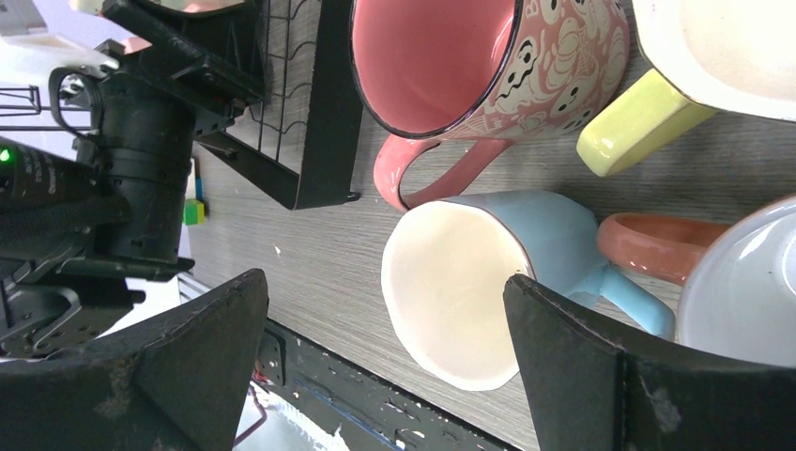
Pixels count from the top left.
In top-left-origin pixel coordinates, would checking whether the y of the pink mug seen at (x=490, y=85) is below the y of the orange mug seen at (x=656, y=244) numerically return true?
Yes.
Is the orange mug seen at (x=656, y=244) closest to the left or right edge of the photo?
Right.
If motion from the orange mug seen at (x=656, y=244)'s position to the pink mug seen at (x=490, y=85)'s position continued one more equal step, would it end up to the left or right of the pink mug seen at (x=490, y=85)?
Left.
Treating the image as a 2D array with row 0 at the bottom, is the pink mug seen at (x=490, y=85) in a lower-numbered row than the orange mug seen at (x=656, y=244)?
No.
